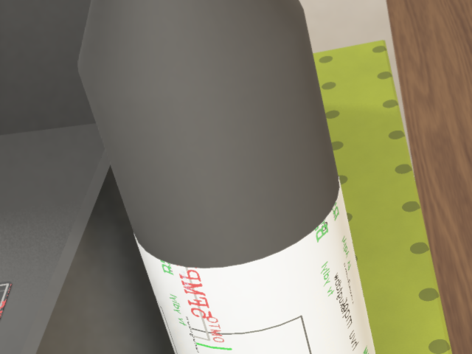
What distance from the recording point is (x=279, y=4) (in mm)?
396

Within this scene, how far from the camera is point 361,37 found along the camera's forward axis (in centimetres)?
104.4

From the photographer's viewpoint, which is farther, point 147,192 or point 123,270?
point 123,270

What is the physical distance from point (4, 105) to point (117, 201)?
41.0 cm

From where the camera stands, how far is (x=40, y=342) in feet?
1.266

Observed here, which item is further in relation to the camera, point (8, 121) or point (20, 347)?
point (8, 121)

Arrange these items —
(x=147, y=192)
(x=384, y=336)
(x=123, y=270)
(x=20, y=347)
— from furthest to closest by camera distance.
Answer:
(x=20, y=347) > (x=384, y=336) > (x=123, y=270) > (x=147, y=192)

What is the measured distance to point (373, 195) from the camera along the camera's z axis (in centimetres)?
70.5

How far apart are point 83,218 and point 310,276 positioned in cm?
9.4

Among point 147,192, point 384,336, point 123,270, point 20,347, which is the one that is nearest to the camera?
point 147,192

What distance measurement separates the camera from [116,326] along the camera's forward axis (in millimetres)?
462

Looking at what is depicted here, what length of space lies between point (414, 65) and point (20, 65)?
1562mm

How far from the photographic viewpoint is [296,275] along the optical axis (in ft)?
1.416

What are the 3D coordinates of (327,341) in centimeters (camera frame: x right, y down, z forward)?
(3.8, 6.8, 45.6)

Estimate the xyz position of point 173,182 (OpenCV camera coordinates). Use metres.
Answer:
(-0.023, 0.002, 0.403)

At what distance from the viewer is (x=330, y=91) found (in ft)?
2.709

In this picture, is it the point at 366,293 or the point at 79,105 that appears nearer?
the point at 366,293

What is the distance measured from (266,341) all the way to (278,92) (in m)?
0.108

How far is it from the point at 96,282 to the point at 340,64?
454 millimetres

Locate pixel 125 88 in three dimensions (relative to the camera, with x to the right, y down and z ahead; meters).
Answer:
(-0.039, -0.031, 0.387)

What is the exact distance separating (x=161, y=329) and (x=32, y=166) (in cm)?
33.8

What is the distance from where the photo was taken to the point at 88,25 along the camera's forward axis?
0.404 meters

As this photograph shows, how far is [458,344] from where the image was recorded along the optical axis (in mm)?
1605
